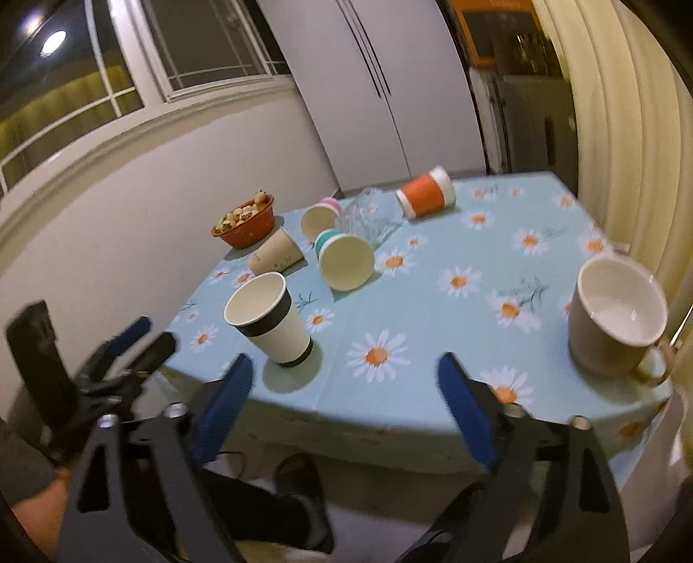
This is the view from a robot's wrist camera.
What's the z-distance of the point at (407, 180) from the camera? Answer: roughly 162.3cm
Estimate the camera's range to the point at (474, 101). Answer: roughly 111.2cm
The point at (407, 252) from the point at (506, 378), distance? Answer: roughly 23.7cm
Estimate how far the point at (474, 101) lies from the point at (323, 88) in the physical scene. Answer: roughly 91.9cm
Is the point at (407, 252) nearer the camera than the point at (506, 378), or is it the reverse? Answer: the point at (506, 378)
